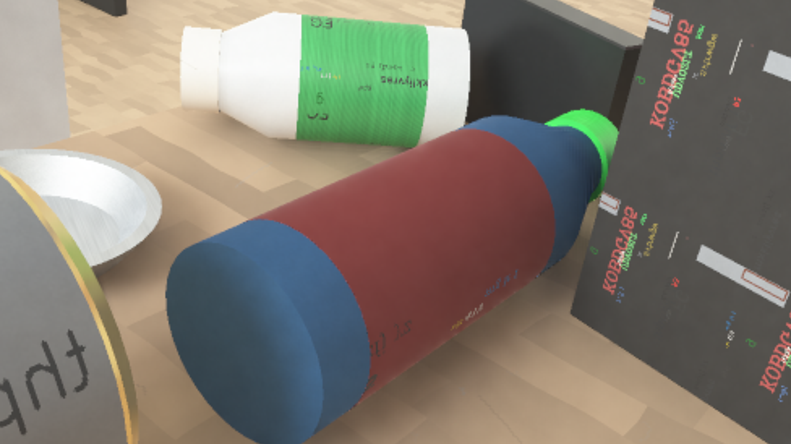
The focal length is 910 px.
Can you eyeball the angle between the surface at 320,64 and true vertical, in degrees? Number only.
35
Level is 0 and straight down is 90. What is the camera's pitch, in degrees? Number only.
29
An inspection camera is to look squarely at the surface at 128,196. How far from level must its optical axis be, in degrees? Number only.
39
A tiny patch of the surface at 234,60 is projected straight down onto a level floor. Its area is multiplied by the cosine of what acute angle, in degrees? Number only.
58
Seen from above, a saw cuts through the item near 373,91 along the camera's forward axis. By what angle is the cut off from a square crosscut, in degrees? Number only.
5
